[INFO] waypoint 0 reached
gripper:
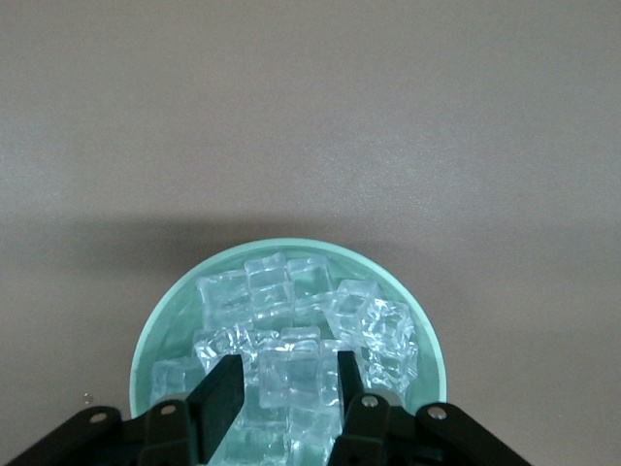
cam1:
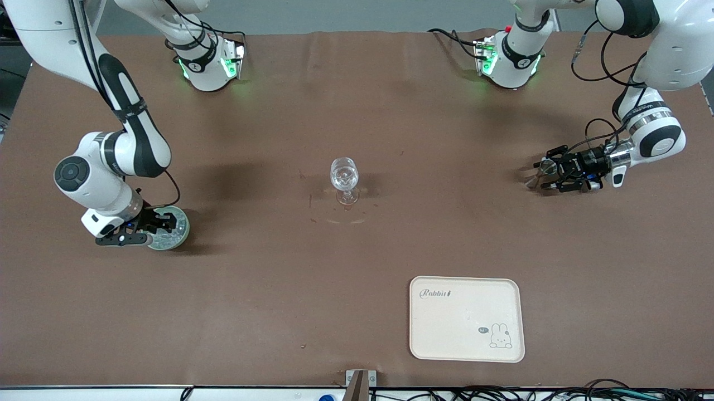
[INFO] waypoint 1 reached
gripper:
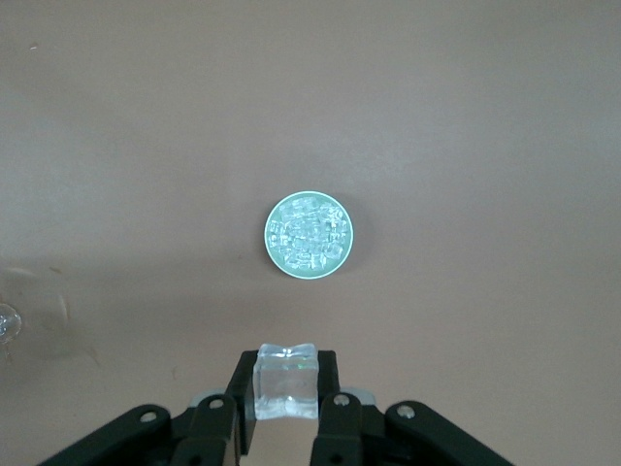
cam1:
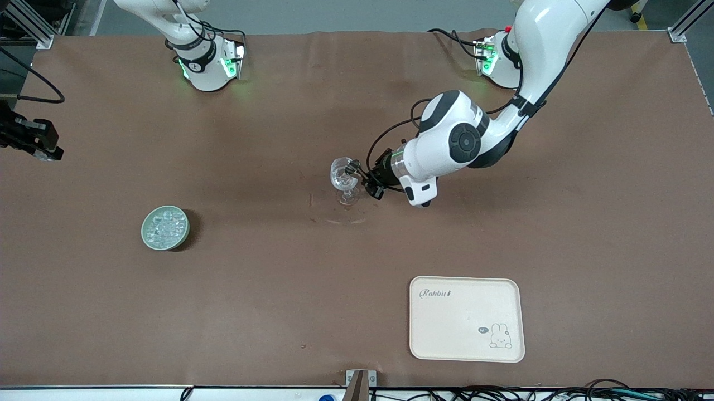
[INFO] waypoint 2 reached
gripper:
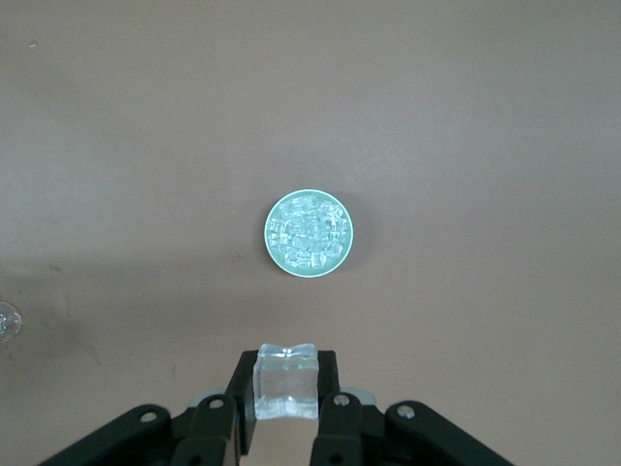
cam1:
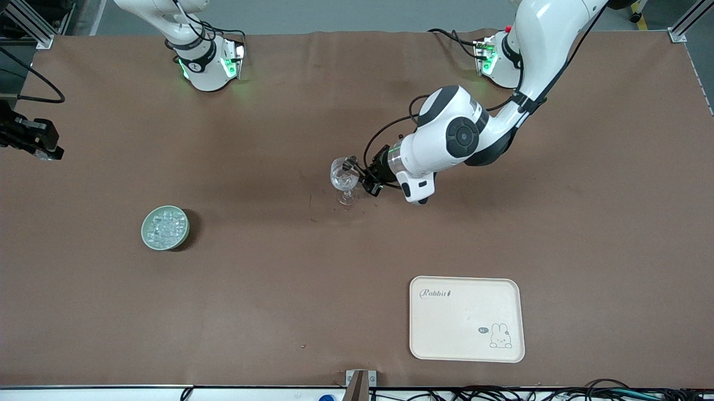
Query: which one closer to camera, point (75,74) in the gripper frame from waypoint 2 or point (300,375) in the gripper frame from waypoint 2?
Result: point (300,375) in the gripper frame from waypoint 2
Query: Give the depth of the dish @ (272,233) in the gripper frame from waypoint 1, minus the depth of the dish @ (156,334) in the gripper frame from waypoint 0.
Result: 41.2 cm
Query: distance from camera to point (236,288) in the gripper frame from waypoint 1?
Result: 62.7 cm
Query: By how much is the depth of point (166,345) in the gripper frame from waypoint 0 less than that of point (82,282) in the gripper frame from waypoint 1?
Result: 45.4 cm
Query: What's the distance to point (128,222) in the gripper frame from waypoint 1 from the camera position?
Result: 61.2 cm
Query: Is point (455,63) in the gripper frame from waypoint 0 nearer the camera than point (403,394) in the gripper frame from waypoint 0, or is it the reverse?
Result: point (403,394) in the gripper frame from waypoint 0
